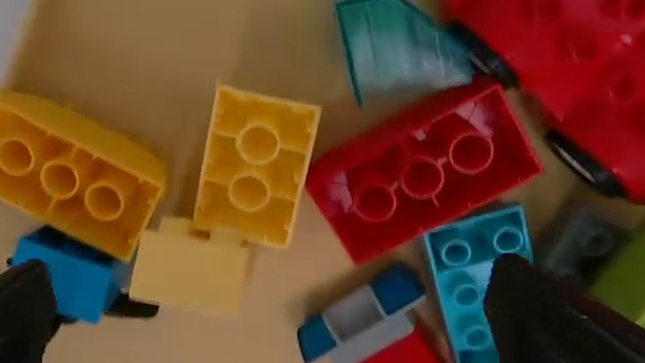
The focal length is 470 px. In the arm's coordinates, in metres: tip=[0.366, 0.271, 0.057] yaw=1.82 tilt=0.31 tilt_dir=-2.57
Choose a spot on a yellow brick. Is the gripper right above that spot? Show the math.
Yellow brick: pixel (256, 168)
Where the gripper would land: (289, 185)
Offset right in the image: about -0.010 m
Offset up in the image: about 0.006 m
Image right, in the arm's axes = (cos(yaw), sin(yaw)) = (cos(1.82), sin(1.82)) = (-0.247, 0.969)
Image up, in the arm's axes = (-sin(yaw), cos(yaw)) = (-0.969, -0.247)
Move = offset right * image right + offset up * image up = -0.010 * (-0.247, 0.969) + 0.006 * (-0.969, -0.247) = (-0.003, -0.011) m
New position = tip + move = (0.366, 0.271) + (-0.003, -0.011) = (0.363, 0.260) m
Distance to move = sqrt((-0.003)^2 + (-0.011)^2) = 0.011 m
Lined up (within 0.02 m)? 0.011 < 0.02, so yes
